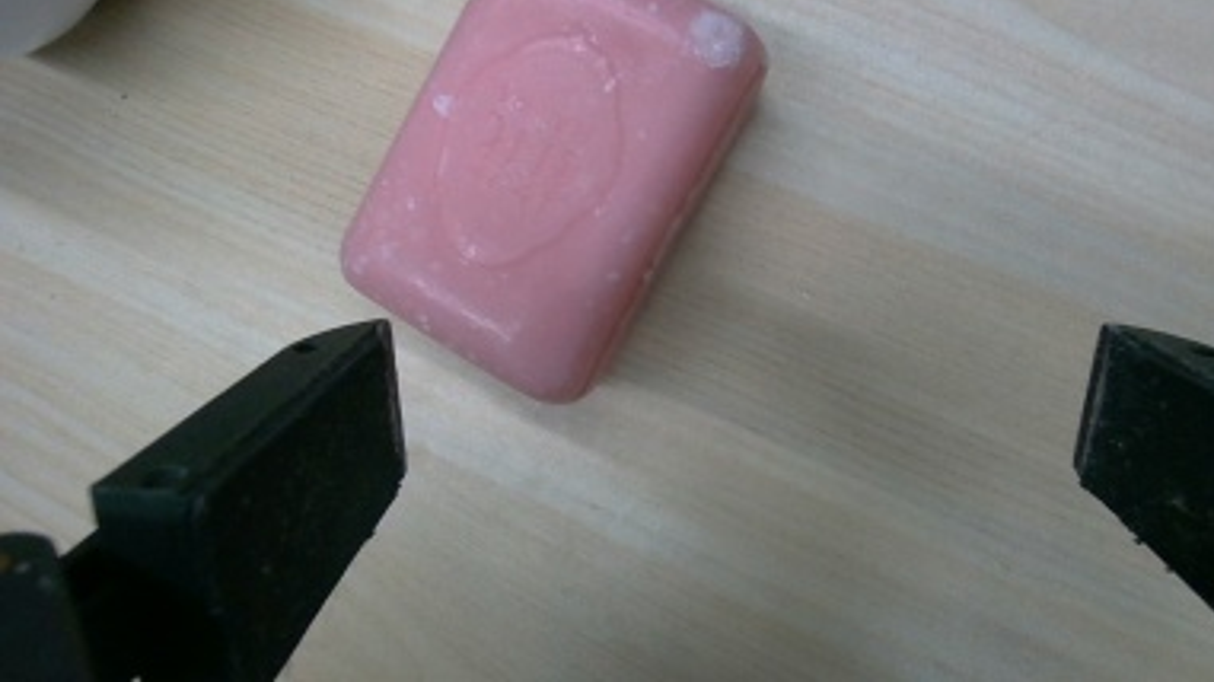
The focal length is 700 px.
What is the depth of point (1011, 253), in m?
0.14
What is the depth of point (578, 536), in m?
0.15
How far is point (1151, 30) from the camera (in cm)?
13.4
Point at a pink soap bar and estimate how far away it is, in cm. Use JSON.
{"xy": [594, 84], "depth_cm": 11.8}
